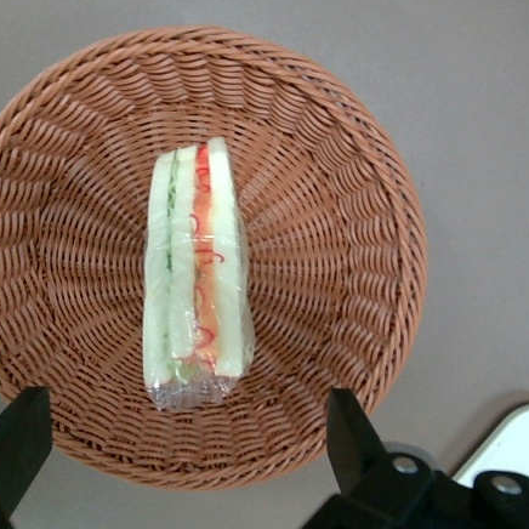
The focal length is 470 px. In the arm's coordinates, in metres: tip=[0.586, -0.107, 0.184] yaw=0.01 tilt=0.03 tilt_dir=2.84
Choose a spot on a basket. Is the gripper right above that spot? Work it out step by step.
Basket: at (50, 228)
Where the gripper would land: (205, 334)
Error right in the picture ≈ -0.116 m
Error up in the picture ≈ 0.037 m
Picture right, in the arm's axes = (cos(yaw), sin(yaw)) = (cos(0.01), sin(0.01)) = (1.000, 0.010)
Picture up, in the arm's axes = (-sin(yaw), cos(yaw)) = (-0.010, 1.000)
Move = error right × picture right + error up × picture up = -0.116 × (1.000, 0.010) + 0.037 × (-0.010, 1.000) = (-0.116, 0.036) m
Target = tip + move = (0.586, -0.107) + (-0.116, 0.036) = (0.470, -0.071) m
Length of the move = √((-0.116)² + 0.036²) = 0.121 m
Lined up (within 0.02 m)? 0.121 ≥ 0.02, so no
